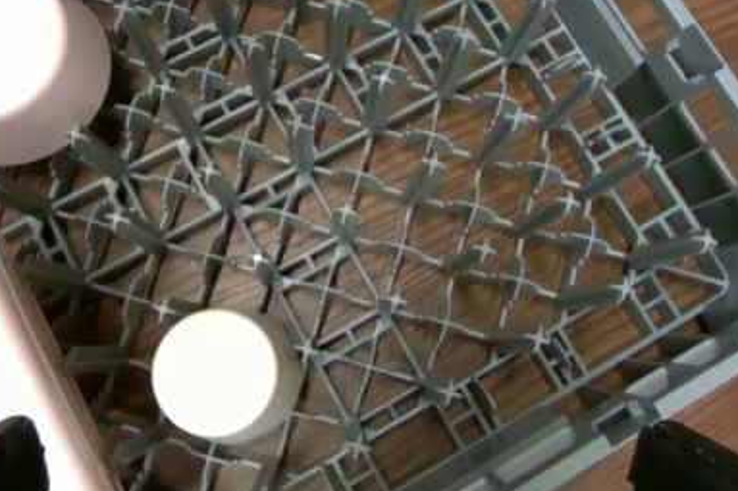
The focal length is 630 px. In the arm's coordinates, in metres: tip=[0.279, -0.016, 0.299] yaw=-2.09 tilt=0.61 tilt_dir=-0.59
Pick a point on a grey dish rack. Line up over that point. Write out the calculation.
Grey dish rack: pixel (397, 8)
Spot straight below the gripper: (317, 368)
Gap right in the image ≈ 0.051 m
Gap up in the image ≈ 0.234 m
Image right, in the arm's axes = (cos(yaw), sin(yaw)) = (cos(-2.09), sin(-2.09)) = (-0.496, -0.868)
Image up, in the arm's axes = (-sin(yaw), cos(yaw)) = (0.868, -0.496)
Move = gap right × image right + gap up × image up = 0.051 × (-0.496, -0.868) + 0.234 × (0.868, -0.496) = (0.178, -0.160) m
Target = tip + move = (0.279, -0.016) + (0.178, -0.160) = (0.457, -0.176) m
Distance to move = √(0.178² + (-0.160)²) = 0.239 m
Lined up already (within 0.02 m)? 0.239 ≥ 0.02, so no
